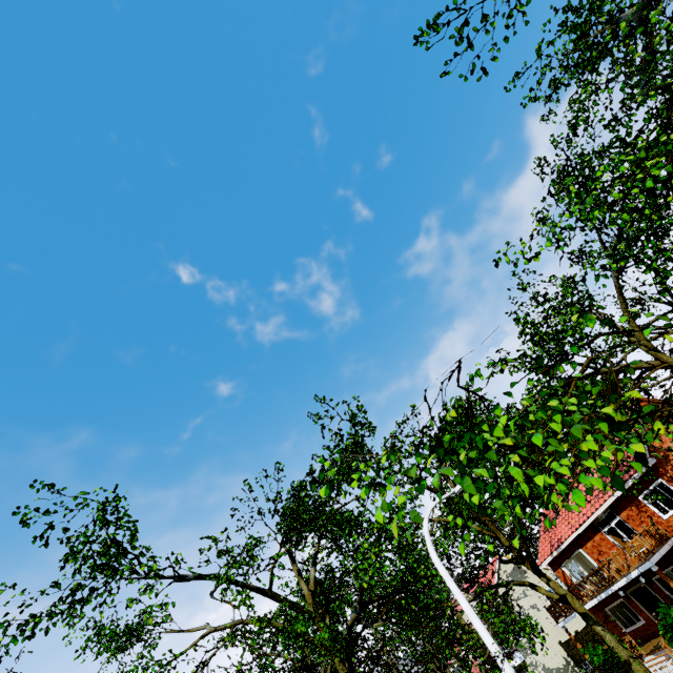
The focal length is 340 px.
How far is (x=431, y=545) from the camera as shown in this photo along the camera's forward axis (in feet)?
29.9

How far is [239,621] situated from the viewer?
13.9 m

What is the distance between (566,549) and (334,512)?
21.4 meters

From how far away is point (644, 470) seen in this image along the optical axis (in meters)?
18.8

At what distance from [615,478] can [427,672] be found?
9682 mm

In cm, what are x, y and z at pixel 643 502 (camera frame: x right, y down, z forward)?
(1796, 971, 1972)

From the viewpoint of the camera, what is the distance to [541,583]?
3244cm

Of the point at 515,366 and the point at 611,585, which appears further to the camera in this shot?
the point at 611,585

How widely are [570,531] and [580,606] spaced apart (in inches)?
408

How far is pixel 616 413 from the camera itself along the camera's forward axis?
121 inches

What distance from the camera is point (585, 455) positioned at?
269 cm

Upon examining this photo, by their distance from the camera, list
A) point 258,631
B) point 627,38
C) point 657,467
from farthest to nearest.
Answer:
point 657,467
point 627,38
point 258,631

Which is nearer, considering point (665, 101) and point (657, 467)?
point (665, 101)

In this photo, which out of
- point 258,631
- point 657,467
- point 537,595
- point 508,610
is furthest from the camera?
point 537,595

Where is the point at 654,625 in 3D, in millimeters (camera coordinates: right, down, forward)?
(19290, 17505, 20406)

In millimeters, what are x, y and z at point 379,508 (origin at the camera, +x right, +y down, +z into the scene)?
(355, 1434, 2807)

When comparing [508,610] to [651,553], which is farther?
[651,553]

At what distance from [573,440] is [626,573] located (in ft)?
84.2

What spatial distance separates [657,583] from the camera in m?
19.8

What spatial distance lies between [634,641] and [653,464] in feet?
35.5

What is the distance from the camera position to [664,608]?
16.7 meters

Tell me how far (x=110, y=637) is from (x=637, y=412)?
17844 mm

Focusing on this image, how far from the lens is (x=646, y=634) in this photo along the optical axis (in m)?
20.9
